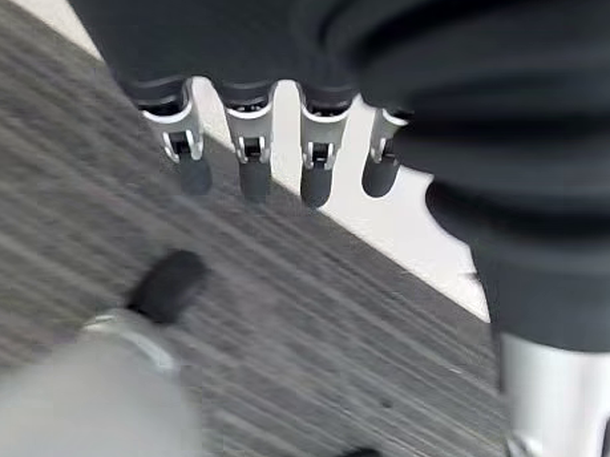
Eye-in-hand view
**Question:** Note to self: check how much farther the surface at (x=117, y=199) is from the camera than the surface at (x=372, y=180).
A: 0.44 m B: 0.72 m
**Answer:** A: 0.44 m

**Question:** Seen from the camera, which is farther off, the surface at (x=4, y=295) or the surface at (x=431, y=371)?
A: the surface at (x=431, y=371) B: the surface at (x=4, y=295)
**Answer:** A: the surface at (x=431, y=371)

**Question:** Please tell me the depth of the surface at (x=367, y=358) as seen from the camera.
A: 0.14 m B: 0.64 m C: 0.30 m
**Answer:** B: 0.64 m

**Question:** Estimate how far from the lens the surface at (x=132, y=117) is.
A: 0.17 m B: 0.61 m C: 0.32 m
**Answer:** B: 0.61 m

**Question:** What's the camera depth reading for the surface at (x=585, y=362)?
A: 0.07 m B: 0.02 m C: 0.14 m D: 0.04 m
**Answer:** A: 0.07 m

